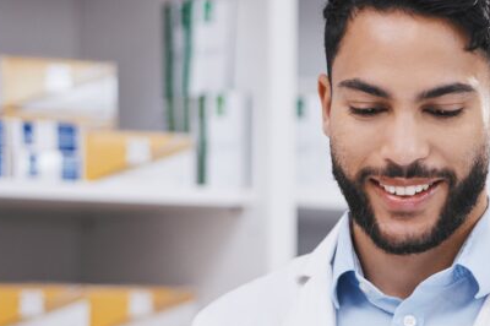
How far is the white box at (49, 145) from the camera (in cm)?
268.4
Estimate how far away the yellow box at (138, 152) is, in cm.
271.9
